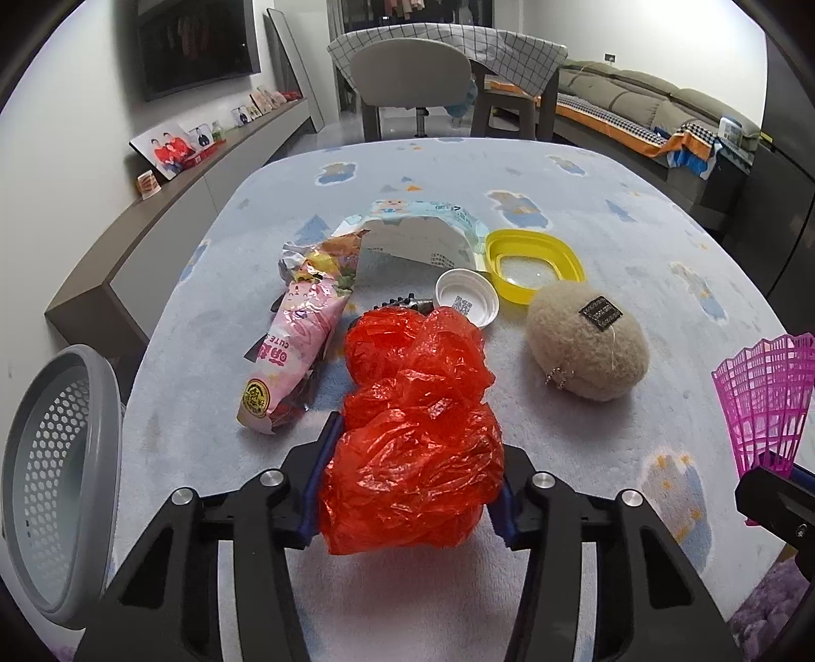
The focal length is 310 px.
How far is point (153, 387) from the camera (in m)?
0.162
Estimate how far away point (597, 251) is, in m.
0.238
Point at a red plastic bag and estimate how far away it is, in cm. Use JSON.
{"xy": [414, 470], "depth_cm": 7.5}
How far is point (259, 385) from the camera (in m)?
0.132
